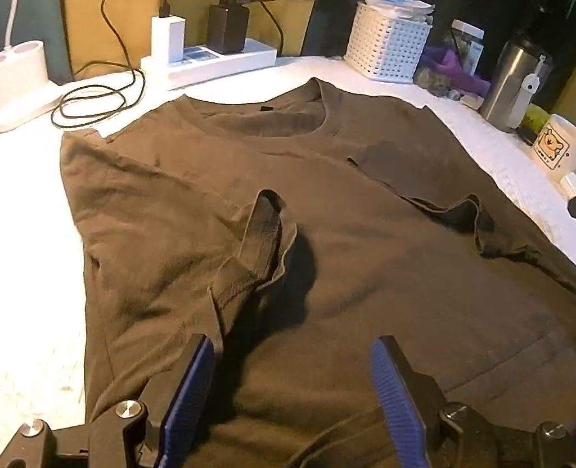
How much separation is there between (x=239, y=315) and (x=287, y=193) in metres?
0.124

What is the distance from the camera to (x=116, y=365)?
159 millimetres

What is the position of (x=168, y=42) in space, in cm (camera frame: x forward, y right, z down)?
(35.5, -14.4, -23.4)

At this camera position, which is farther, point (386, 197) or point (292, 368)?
point (386, 197)

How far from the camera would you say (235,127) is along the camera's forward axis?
1.076 feet

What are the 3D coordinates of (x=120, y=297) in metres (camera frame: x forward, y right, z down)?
(0.184, -0.099, 0.036)

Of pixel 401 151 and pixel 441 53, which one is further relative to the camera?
pixel 441 53

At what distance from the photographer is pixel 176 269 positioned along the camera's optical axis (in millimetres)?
209

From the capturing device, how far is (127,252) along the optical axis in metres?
0.204

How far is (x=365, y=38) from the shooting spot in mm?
479

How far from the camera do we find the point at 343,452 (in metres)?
0.148

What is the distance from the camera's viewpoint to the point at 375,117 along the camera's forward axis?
400 mm

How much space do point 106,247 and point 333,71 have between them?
44.2 centimetres

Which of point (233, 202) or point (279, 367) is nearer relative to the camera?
point (279, 367)

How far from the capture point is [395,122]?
0.402 meters

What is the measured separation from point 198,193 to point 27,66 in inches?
11.87

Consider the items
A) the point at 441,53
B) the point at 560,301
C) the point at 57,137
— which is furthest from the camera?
the point at 441,53

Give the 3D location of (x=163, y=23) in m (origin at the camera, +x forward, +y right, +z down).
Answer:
(0.342, -0.150, -0.255)

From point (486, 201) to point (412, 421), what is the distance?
1.040ft

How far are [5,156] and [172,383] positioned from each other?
32.8 centimetres

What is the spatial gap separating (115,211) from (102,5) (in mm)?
295

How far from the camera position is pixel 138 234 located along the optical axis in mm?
217

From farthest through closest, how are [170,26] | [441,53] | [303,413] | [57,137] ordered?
[441,53] > [170,26] > [57,137] > [303,413]
